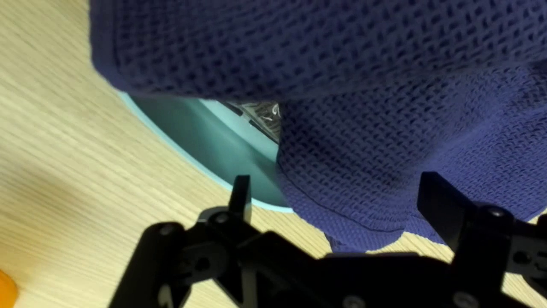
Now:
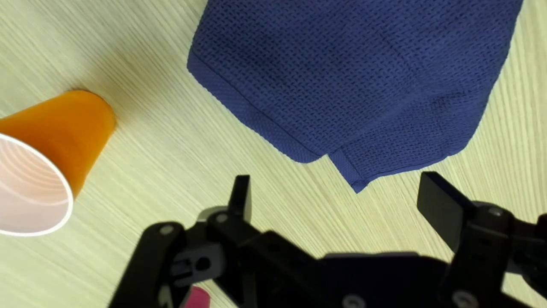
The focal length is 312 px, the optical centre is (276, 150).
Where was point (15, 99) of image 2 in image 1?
out of view
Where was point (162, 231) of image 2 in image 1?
on the gripper
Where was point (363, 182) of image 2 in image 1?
hidden
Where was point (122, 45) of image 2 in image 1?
out of view
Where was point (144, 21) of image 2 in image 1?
[4, 156]
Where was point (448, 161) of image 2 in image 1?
hidden
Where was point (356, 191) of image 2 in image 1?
hidden
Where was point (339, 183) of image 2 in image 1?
hidden
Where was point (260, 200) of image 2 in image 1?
out of view
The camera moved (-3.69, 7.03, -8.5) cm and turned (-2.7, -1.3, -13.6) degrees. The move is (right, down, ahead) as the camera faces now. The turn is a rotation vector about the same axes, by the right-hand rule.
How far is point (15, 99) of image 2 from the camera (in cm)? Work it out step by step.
Match in image 1: out of view, so can't triangulate
Estimated depth: about 30.7 cm
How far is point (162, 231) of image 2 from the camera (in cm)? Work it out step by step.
Match in image 1: it moves with the camera, so can't triangulate
Estimated depth: about 10.5 cm
